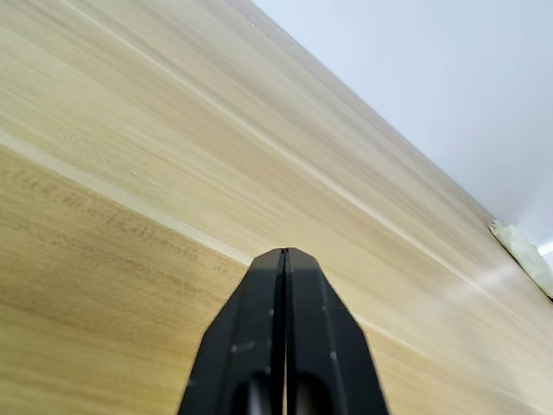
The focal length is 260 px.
Input: In this image, is the point at 165,211 over 20cm away from the camera? True or false?
Output: False
Input: In this image, is the point at 365,345 over 2cm away from the camera? True or false?
Output: True
Input: In this image, is the point at 171,135 over 8cm away from the camera? True or false?
Output: True
Input: In this image, is the point at 124,270 over 13cm away from the camera? True or false?
Output: False
